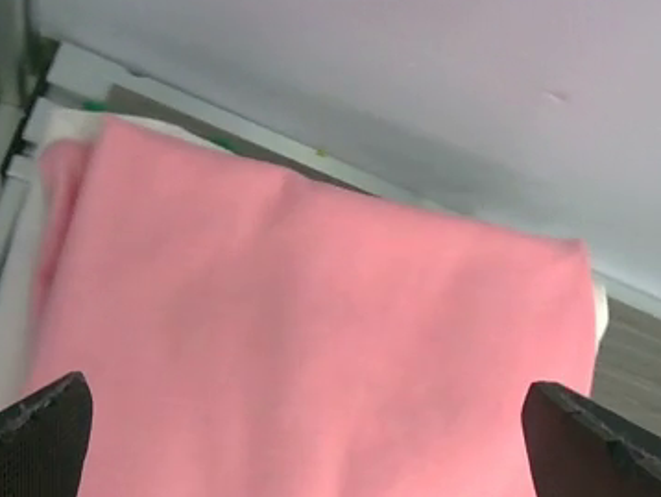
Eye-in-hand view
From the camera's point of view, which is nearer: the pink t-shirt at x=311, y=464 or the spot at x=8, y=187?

pink t-shirt at x=311, y=464

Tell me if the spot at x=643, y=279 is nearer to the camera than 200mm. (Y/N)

N.

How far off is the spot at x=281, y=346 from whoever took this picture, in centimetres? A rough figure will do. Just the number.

26

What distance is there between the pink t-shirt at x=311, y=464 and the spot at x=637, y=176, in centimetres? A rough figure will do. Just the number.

17

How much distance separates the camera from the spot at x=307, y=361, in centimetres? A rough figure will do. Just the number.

26

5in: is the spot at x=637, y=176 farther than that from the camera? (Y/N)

Y.

